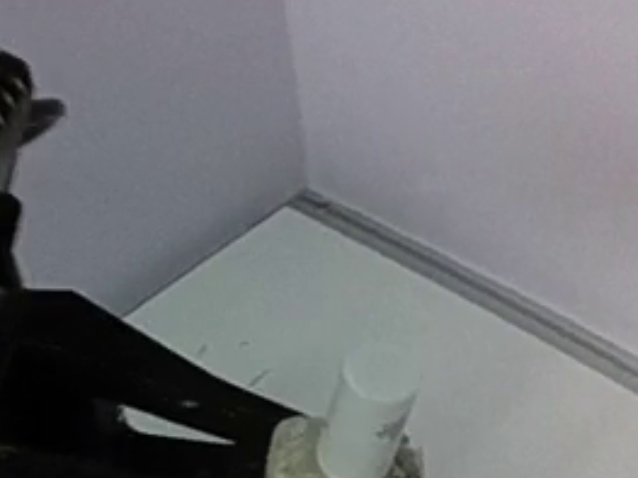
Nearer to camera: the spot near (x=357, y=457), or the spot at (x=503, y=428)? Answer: spot near (x=357, y=457)
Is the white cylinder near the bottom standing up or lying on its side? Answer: It is roughly upright, with a slight lean in the view.
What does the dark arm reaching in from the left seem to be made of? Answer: Black plastic or painted metal
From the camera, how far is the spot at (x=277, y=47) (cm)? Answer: 80.7
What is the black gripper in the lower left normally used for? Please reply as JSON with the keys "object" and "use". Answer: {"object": "black gripper", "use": "grasping and holding objects"}
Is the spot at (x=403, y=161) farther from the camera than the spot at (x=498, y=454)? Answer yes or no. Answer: Yes
